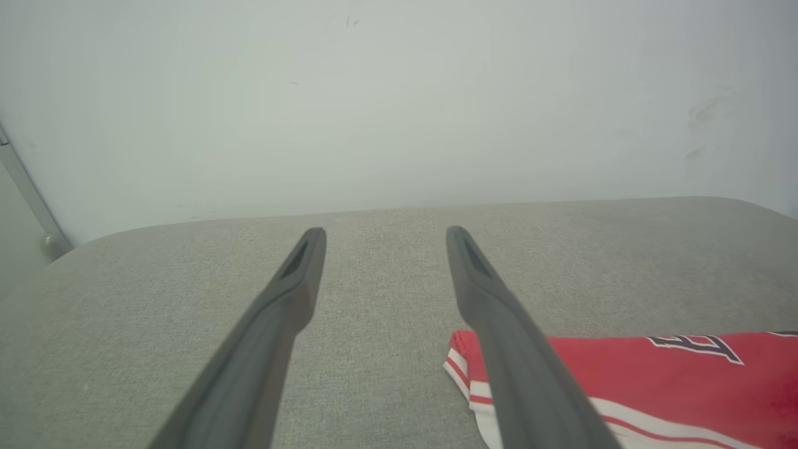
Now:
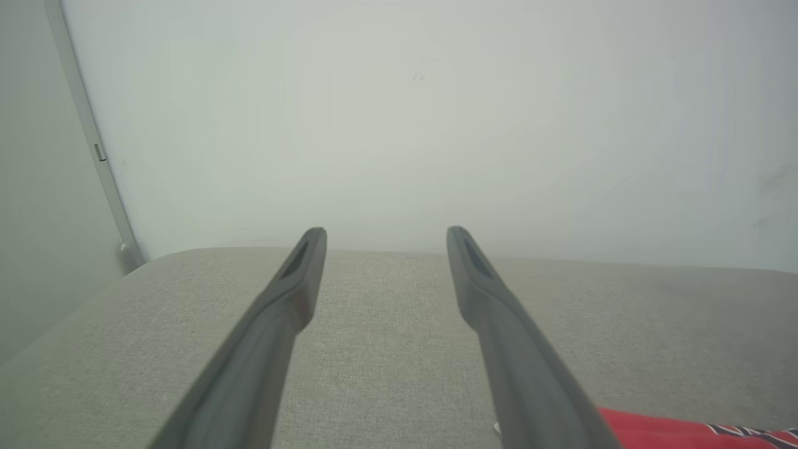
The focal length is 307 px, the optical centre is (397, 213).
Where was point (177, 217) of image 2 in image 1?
[103, 201]
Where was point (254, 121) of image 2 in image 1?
[171, 82]
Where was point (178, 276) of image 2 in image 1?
[101, 260]
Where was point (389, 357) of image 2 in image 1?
[334, 313]
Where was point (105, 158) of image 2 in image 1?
[7, 142]
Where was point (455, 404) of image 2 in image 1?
[402, 349]
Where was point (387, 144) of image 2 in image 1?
[326, 98]
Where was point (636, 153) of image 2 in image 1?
[578, 92]
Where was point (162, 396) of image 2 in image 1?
[84, 385]
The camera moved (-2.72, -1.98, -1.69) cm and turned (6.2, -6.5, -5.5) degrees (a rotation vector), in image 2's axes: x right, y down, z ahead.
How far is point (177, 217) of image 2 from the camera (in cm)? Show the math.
Same point in image 1: (103, 201)
Lens distortion: too large to triangulate
Estimated depth ≈ 69.3 cm
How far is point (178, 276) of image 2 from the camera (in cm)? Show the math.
Same point in image 1: (101, 260)
Lens distortion: too large to triangulate
Estimated depth ≈ 40.4 cm
